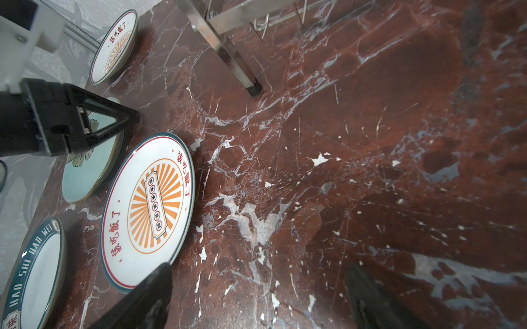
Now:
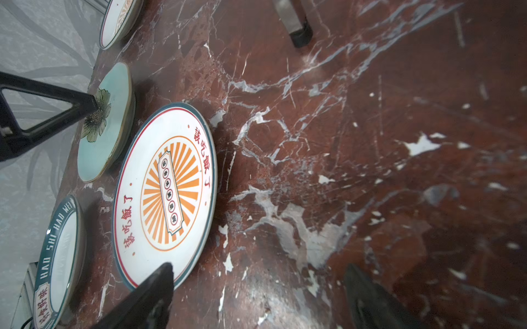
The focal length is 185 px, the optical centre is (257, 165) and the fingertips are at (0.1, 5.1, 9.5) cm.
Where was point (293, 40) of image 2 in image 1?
[249, 92]
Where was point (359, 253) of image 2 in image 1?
[288, 229]
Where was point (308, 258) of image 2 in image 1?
[258, 239]
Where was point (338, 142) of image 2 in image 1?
[276, 159]
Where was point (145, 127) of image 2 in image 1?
[134, 152]
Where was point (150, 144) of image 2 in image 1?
[137, 166]
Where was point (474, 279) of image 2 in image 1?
[343, 234]
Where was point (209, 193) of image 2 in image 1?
[188, 201]
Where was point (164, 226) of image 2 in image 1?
[149, 233]
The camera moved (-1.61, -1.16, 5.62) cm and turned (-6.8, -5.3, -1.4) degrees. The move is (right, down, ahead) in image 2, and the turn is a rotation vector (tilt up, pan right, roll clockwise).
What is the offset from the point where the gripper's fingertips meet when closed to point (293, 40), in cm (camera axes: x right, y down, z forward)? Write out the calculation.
In image 1: (249, 92)
Lens distortion: small
With the camera's turn undone = (249, 92) rotated by (6.8, 5.3, 1.4) degrees = (268, 65)
Disparity in x = 268 - 293 = -25 px
Pixels from centre = 268 - 257 = 11 px
Depth = (focal length * move right - pixels from centre * move ahead) / disparity = (185 * (-1.61) - 11 * 5.62) / (-25) = (-297.85 - 61.82) / (-25) = -359.67 / (-25) = 14.4 cm
Right of the camera ~ 2.8 cm
Down from the camera ~ -9.1 cm
From the fingertips = (right, down, depth) - fingertips = (2.8, -9.1, 14.4) - (0.1, 5.1, 9.5) = (2.7, -14.2, 4.9) cm
Is that point where the fingertips would close? no
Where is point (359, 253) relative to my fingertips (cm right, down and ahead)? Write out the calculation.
In image 1: (288, 229)
Lens distortion: small
With the camera's turn undone = (288, 229) rotated by (6.8, 5.3, 1.4) degrees = (303, 207)
Disparity in x = 303 - 359 = -56 px
Pixels from centre = 303 - 257 = 46 px
Depth = (focal length * move right - pixels from centre * move ahead) / disparity = (185 * (-1.61) - 46 * 5.62) / (-56) = (-297.85 - 258.52) / (-56) = -556.37 / (-56) = 9.9 cm
Right of the camera ~ 5.5 cm
Down from the camera ~ 4.4 cm
From the fingertips = (right, down, depth) - fingertips = (5.5, 4.4, 9.9) - (0.1, 5.1, 9.5) = (5.4, -0.7, 0.4) cm
Is that point where the fingertips would close? no
